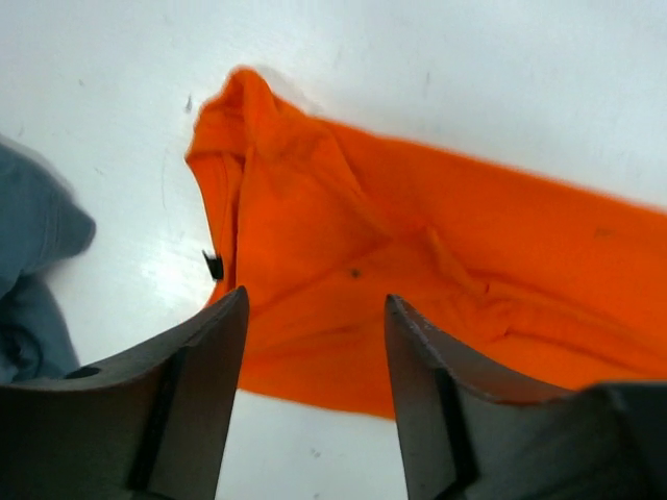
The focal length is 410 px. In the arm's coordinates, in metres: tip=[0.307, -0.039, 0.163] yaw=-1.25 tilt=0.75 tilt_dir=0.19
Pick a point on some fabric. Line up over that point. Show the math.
Fabric: pixel (331, 218)
Where the gripper would land: (302, 251)
Gap right in the picture: about 0.021 m
Gap up in the picture: about 0.023 m
Picture right, in the arm's axes = (cos(yaw), sin(yaw)) = (cos(-1.25), sin(-1.25)) = (0.315, -0.949)
Picture up, in the arm's axes = (-sin(yaw), cos(yaw)) = (0.949, 0.315)
Move = gap right * picture right + gap up * picture up = 0.021 * (0.315, -0.949) + 0.023 * (0.949, 0.315) = (0.028, -0.013) m
Target = tip + move = (0.307, -0.039) + (0.028, -0.013) = (0.335, -0.052) m
Distance to move = sqrt(0.028^2 + (-0.013)^2) = 0.031 m
Lined up before the move (within 0.02 m)? 0.031 >= 0.02, so no
